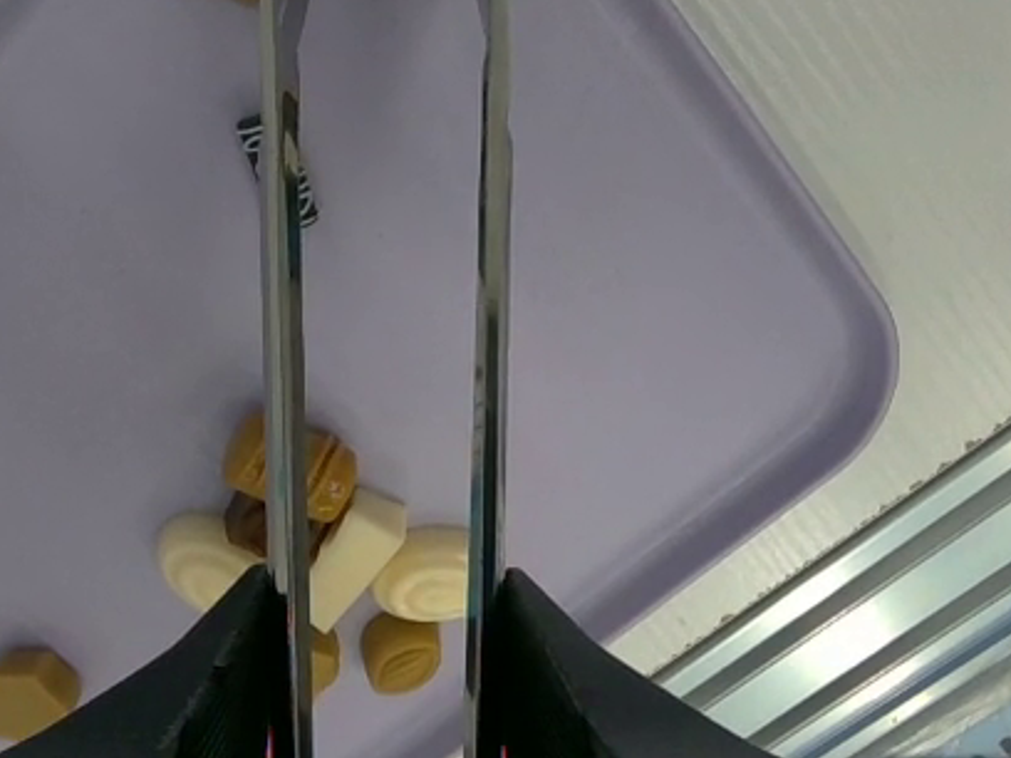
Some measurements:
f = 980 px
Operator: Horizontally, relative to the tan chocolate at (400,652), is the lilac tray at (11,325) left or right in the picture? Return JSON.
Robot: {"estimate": "left"}
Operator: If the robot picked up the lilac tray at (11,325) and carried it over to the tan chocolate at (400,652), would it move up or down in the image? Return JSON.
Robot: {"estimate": "down"}
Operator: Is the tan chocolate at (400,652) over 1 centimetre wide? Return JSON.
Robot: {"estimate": true}
